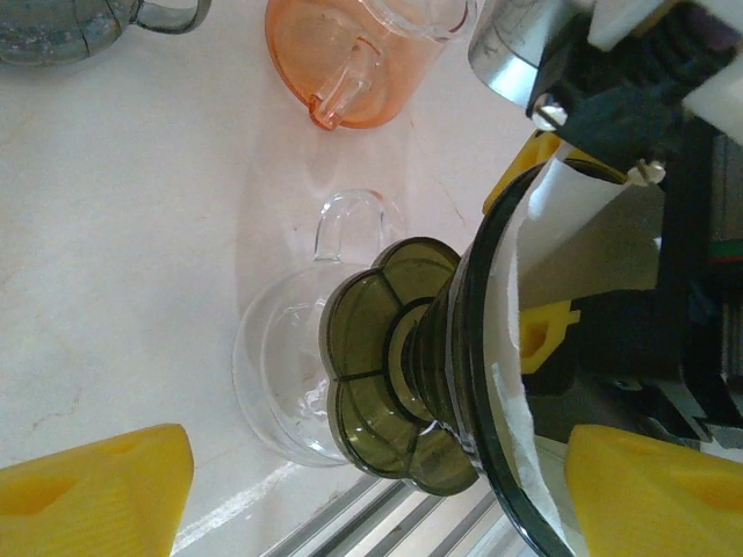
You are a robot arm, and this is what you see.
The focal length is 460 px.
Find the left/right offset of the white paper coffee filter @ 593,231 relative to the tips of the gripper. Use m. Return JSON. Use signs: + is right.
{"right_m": 0.060}
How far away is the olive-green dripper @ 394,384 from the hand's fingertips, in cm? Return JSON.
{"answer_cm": 6.8}
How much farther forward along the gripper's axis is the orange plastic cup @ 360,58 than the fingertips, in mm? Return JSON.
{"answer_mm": 175}
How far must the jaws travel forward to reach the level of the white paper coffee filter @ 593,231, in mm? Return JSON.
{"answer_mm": 51}
